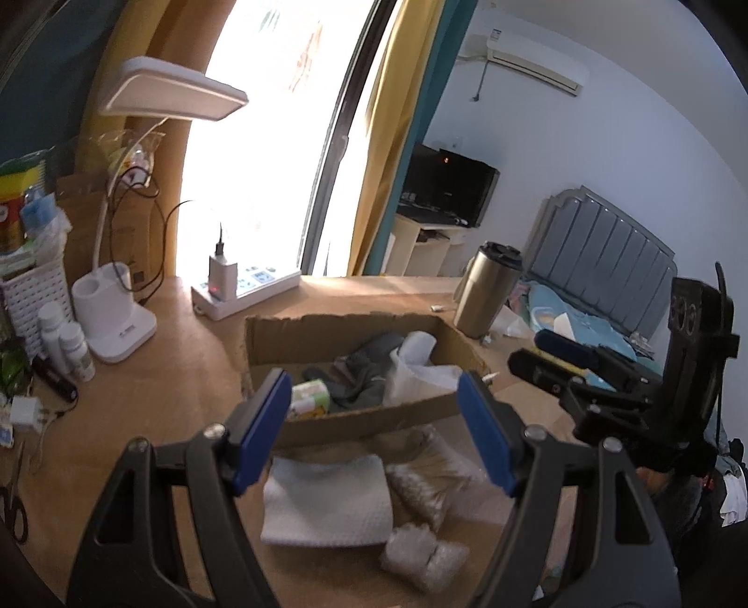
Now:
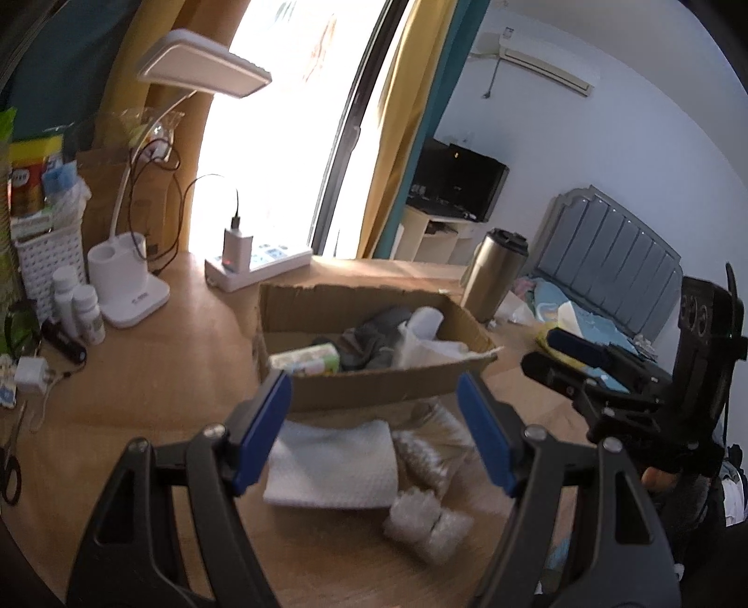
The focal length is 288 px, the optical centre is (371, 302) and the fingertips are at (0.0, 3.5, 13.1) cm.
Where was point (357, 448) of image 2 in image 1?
[351, 486]
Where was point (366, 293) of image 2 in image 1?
[356, 320]
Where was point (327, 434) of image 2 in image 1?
[322, 471]
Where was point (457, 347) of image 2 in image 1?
[451, 371]
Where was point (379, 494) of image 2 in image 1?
[374, 531]
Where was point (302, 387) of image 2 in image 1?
[293, 429]
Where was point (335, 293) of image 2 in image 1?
[324, 323]
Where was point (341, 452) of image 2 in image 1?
[336, 490]
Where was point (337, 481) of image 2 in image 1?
[332, 520]
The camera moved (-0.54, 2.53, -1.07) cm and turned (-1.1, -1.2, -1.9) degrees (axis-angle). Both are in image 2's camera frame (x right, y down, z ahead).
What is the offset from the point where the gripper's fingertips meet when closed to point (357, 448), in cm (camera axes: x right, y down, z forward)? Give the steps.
Match in image 1: (351, 486)
Lens distortion: too large to triangulate
Depth ≈ 20.5 cm
Right of the camera ≈ -1.1 cm
Down from the camera ≈ 11.5 cm
From the fingertips = (right, down, depth) - fingertips = (-1.1, 11.5, 20.5) - (0.0, 3.5, 13.1) = (-1.1, 8.0, 7.4) cm
Would the fingertips close on that exact spot? no
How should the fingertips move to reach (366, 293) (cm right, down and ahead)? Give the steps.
Match in image 1: (356, 320)
Lens distortion: small
With the camera's turn undone = (356, 320) rotated by (1.1, 1.2, 1.9) degrees = (362, 314)
Shift in y = 314 - 293 = 21 px
Pixels from centre = 314 - 302 = 12 px
Depth = (focal length · move down - pixels from centre · move ahead) / shift = (288 · 2.53 - 12 · (-1.07)) / 21 = (728.64 - (-12.84)) / 21 = 741.48 / 21 = 35.3 cm
Right of the camera = (x - centre x) · depth / focal length = (366 - 371) · 35.3 / 288 = -0.6 cm
Down from the camera = (y - centre y) · depth / focal length = (293 - 302) · 35.3 / 288 = -1.1 cm
From the fingertips = (right, down, depth) - fingertips = (-0.6, -1.1, 35.3) - (0.0, 3.5, 13.1) = (-0.6, -4.6, 22.2) cm
Would the fingertips close on that exact spot? no
